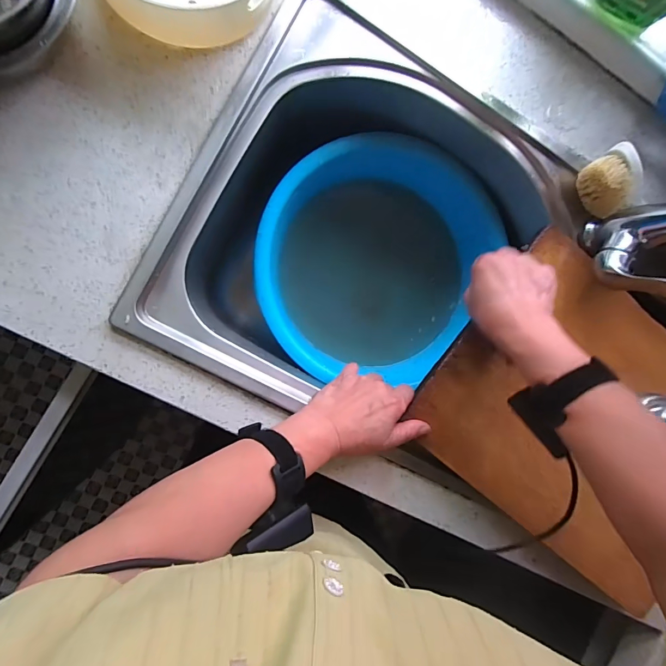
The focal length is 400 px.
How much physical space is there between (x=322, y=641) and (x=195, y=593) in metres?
0.064

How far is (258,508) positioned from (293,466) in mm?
43

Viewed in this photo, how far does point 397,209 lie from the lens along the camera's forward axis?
1.909ft

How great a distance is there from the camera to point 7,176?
378 mm

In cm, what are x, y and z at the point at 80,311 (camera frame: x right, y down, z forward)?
(-24.9, -2.1, 39.2)

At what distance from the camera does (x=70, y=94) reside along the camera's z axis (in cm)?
38.6

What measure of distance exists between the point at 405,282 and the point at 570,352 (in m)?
0.296

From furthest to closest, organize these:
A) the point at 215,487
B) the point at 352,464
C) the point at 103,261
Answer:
the point at 352,464
the point at 103,261
the point at 215,487

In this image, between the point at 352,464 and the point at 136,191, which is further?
the point at 352,464

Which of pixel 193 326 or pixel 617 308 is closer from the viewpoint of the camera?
pixel 193 326

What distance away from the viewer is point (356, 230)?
0.581 metres

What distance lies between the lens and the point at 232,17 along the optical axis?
0.403 metres

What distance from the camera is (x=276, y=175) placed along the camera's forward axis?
1.658ft

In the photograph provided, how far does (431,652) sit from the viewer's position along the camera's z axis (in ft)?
0.646

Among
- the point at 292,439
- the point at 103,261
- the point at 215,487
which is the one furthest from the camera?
the point at 103,261

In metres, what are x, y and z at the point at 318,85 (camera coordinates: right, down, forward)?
(-0.016, -0.271, 0.434)

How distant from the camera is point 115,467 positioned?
1132 millimetres

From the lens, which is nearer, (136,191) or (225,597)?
(225,597)

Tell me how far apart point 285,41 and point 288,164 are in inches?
4.92

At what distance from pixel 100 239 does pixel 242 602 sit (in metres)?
0.352

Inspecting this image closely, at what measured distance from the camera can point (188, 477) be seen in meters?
0.298

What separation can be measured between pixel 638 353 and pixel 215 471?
1.630ft

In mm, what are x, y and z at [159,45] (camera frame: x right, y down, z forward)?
(-172, -285, 394)
